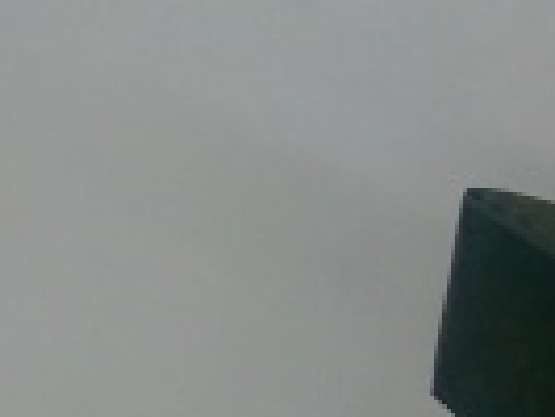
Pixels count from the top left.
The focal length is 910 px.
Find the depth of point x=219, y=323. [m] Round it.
0.24 m
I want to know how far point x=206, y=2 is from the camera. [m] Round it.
0.30 m
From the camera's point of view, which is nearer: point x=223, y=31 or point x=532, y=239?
point x=532, y=239
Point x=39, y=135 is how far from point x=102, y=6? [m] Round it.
0.05 m
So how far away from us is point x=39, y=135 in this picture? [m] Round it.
0.28 m
